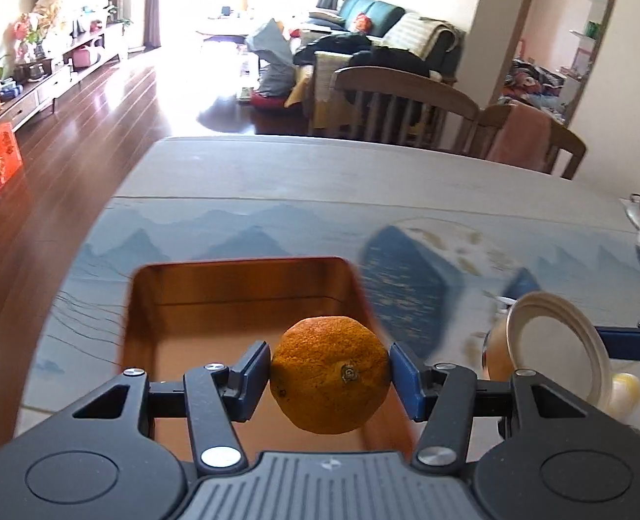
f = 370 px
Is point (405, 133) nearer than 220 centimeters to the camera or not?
yes

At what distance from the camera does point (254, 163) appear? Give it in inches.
approximately 20.4 inches

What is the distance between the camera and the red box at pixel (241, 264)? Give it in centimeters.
approximately 29.0 centimeters

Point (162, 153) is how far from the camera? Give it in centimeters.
approximately 51.1 centimeters

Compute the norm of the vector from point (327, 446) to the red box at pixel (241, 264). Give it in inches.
approximately 6.2 inches

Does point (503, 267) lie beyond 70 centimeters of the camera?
no

